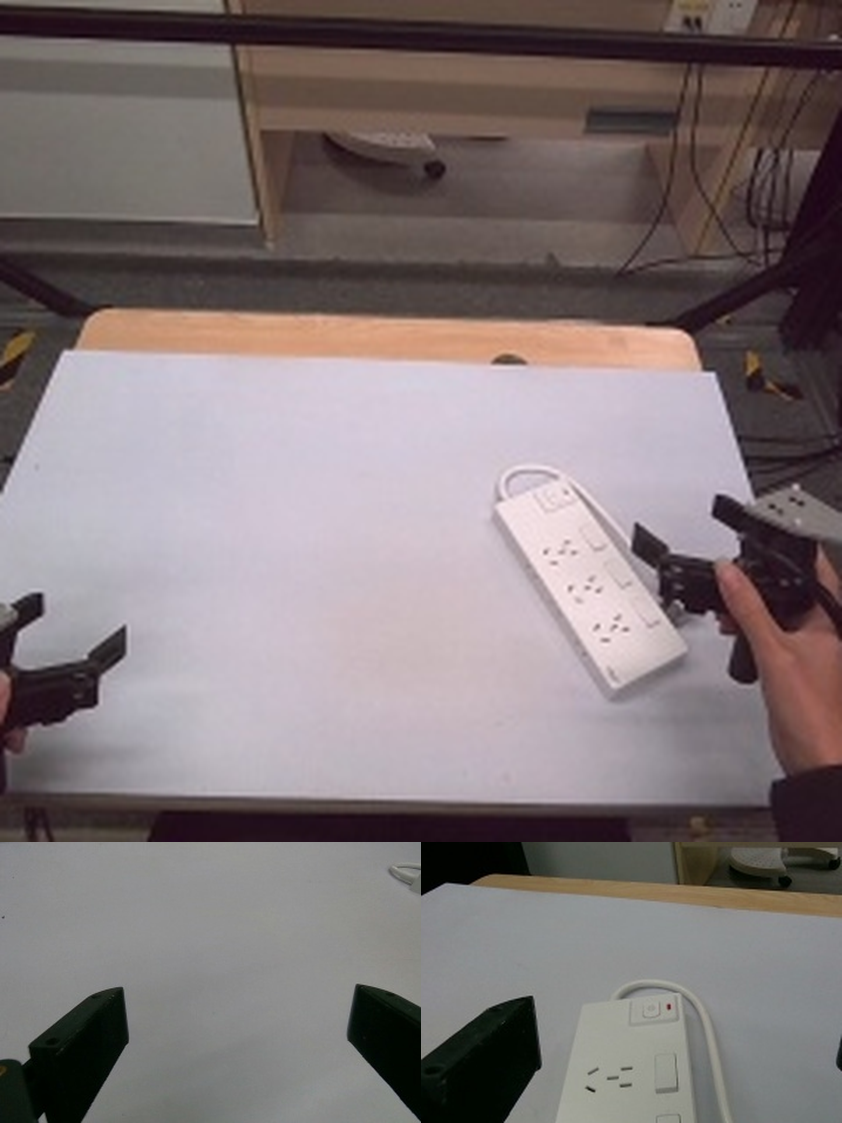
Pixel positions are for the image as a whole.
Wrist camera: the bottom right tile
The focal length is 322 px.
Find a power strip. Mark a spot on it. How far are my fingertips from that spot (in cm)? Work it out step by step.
Where the fingertips would meet: pixel (684, 1004), depth ≈ 11.2 cm
Power strip: pixel (621, 1104), depth ≈ 19.6 cm
Forward = object depth - fingertip depth = 19.6 - 11.2 = 8.4 cm
Right of the fingertips ≈ -3.2 cm
Down from the fingertips ≈ 6.6 cm
Straight-line distance = √(forward² + right² + down²) = √(8.4² + (-3.2)² + 6.6²) = 11.2 cm
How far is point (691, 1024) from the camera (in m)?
0.270
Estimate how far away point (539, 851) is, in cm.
163.9
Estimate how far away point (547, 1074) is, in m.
0.251
